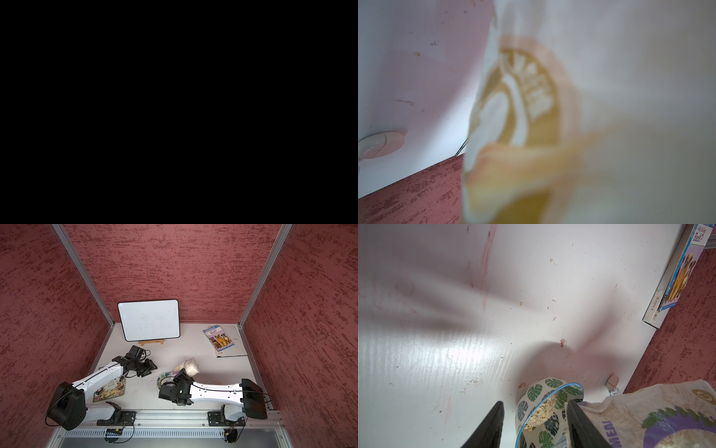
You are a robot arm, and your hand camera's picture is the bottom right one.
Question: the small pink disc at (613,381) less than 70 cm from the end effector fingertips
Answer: yep

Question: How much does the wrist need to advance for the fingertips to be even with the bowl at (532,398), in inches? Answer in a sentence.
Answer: Counting only the direction the gripper points, the bowl at (532,398) is ahead of the jaw tips by 1.7 in.

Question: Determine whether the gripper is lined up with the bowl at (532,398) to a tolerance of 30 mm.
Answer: nope

